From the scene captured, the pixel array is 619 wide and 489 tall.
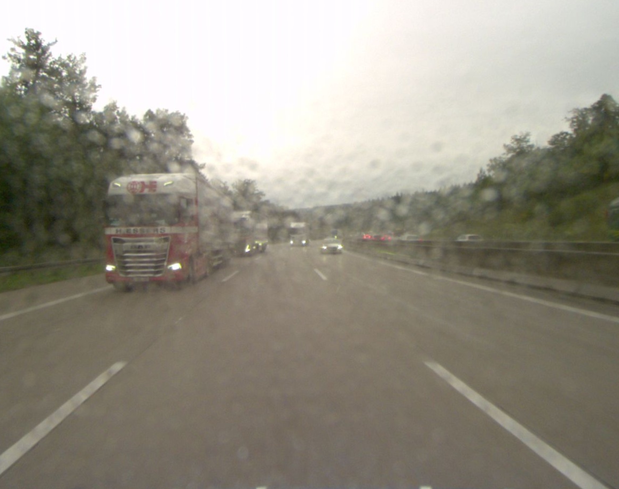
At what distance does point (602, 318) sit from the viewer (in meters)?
9.70

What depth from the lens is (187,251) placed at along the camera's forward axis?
15274 millimetres

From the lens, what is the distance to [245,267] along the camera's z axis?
86.7 ft

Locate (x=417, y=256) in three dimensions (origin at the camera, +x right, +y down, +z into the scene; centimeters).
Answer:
(527, 61, 2561)

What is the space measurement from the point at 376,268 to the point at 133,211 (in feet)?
41.2

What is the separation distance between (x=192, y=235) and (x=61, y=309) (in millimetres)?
5241

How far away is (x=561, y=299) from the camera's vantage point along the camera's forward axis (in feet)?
40.1

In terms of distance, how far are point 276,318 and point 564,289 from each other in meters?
7.26

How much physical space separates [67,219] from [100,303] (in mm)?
19287

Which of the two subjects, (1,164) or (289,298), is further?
(1,164)

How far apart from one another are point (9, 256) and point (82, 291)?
9.90 metres

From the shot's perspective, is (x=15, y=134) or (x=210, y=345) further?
(x=15, y=134)

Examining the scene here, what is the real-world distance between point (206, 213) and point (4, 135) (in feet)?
31.2

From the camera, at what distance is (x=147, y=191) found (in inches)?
570

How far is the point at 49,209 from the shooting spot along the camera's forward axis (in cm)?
2656

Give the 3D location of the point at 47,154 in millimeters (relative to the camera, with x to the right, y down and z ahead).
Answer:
(-13856, -4707, 24135)

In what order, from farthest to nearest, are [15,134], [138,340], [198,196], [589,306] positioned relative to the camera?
[15,134]
[198,196]
[589,306]
[138,340]

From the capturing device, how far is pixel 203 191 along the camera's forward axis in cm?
1870

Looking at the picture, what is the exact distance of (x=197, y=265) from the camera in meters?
16.8

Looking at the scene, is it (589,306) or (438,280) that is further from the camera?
(438,280)

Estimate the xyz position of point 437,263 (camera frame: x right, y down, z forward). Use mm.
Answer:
(5423, 837, 22209)

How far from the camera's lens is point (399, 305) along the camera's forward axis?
38.0ft

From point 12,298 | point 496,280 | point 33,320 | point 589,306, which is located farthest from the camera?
point 496,280
